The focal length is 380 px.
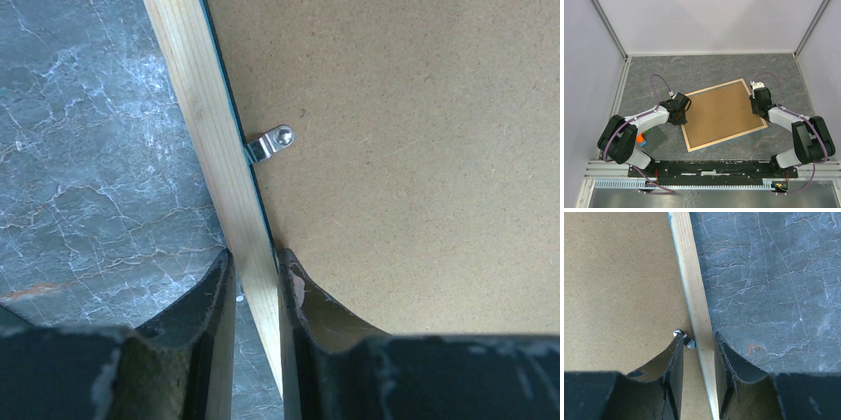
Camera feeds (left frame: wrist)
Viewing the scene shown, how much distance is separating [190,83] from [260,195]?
0.05 metres

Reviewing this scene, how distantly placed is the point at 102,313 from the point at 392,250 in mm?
132

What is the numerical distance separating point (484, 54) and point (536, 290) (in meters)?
0.12

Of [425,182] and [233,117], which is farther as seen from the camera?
[425,182]

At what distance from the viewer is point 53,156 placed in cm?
13.3

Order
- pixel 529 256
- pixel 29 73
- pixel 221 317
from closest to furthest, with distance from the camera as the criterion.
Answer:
pixel 221 317 → pixel 29 73 → pixel 529 256

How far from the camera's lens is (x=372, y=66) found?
0.419 feet

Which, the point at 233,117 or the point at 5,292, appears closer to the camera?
the point at 233,117

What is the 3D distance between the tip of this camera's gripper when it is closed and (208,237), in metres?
0.02

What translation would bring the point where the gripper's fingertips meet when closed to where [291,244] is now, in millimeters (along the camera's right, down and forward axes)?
(13, -5, 7)

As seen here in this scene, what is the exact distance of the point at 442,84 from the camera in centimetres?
13.3

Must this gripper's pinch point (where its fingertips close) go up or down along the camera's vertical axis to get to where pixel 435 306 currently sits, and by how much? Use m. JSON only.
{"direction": "down", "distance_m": 0.026}

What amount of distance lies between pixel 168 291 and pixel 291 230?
0.06 m

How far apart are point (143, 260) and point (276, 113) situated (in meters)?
0.08

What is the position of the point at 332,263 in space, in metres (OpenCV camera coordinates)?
(0.022, 0.023, 0.162)

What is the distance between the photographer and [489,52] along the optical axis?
0.427 feet

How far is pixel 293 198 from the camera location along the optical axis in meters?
0.15

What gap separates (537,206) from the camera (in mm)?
159

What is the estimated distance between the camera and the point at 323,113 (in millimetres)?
133

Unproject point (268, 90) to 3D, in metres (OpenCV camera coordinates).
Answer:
(-0.004, -0.040, 0.128)

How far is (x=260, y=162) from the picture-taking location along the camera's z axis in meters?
0.14

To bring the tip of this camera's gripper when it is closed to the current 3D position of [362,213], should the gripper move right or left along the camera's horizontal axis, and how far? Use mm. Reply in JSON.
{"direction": "right", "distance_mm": 42}

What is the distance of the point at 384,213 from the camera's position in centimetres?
15.4

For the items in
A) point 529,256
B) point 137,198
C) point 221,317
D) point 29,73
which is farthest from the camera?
point 529,256

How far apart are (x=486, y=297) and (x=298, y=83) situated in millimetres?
133

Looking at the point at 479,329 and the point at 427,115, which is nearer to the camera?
the point at 427,115

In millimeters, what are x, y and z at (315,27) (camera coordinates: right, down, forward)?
(11, -58, 120)
